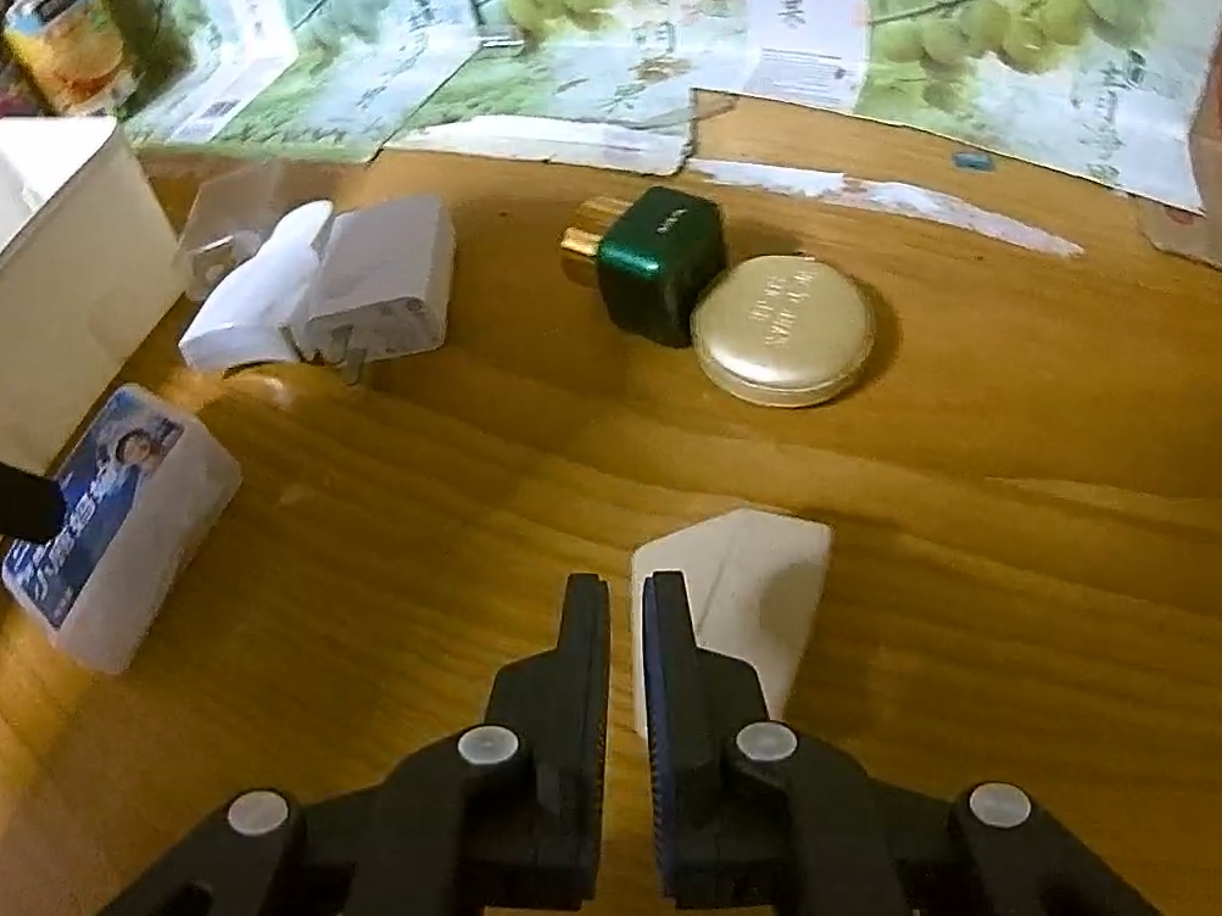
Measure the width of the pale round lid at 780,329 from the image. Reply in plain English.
About 52 millimetres across.
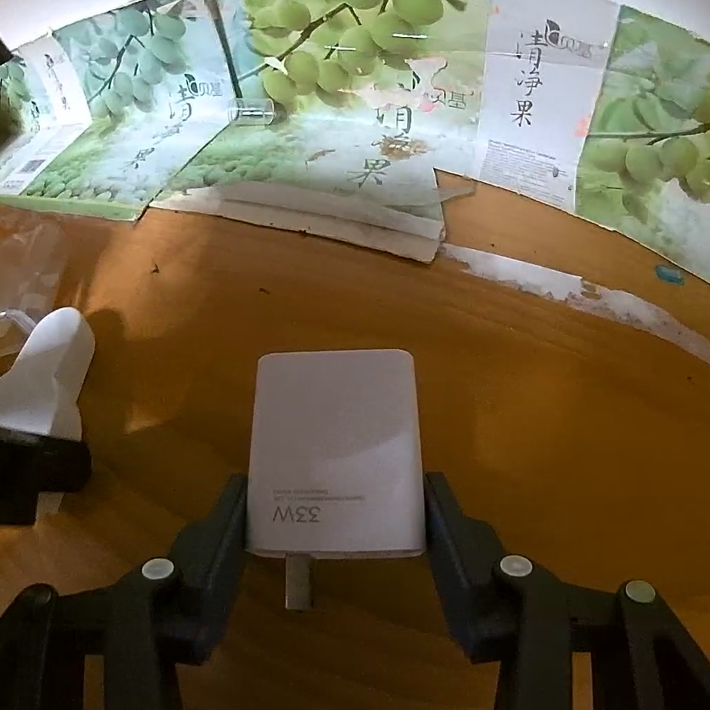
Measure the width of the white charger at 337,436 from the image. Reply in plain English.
About 43 millimetres across.
